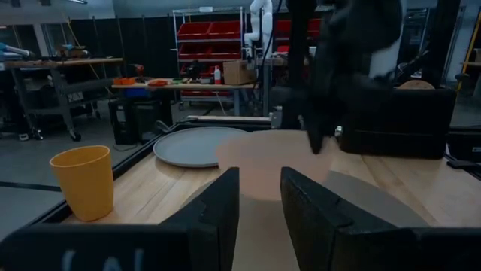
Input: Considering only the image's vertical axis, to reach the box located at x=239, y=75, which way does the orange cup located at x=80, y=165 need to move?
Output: Up.
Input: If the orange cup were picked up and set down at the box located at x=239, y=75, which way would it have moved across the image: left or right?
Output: Right.
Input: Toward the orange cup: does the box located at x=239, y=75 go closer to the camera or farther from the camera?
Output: Closer.
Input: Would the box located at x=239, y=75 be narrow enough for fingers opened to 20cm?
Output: No.
